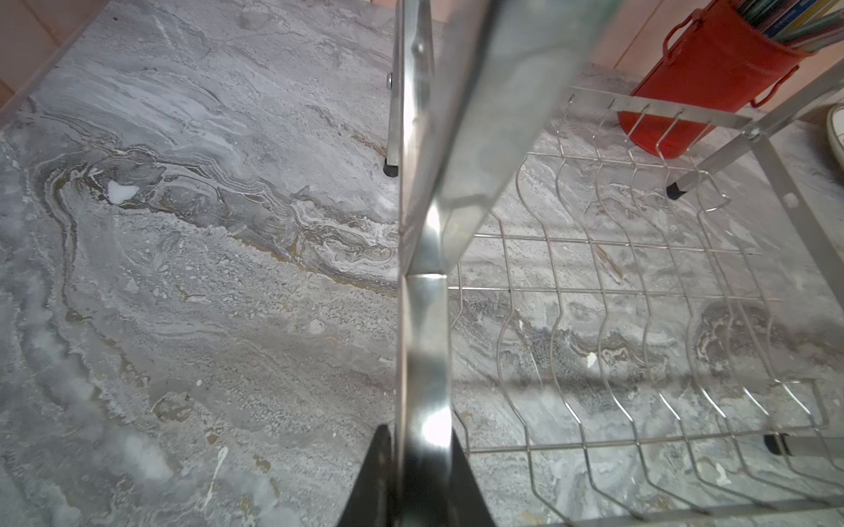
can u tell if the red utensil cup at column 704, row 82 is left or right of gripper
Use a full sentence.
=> To bring the tool in line with the red utensil cup at column 704, row 82, nudge it right.
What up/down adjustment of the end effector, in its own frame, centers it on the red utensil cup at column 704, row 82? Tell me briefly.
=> Move the gripper 11.3 centimeters up.
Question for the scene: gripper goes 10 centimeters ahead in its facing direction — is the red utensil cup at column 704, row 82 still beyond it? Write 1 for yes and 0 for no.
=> 1
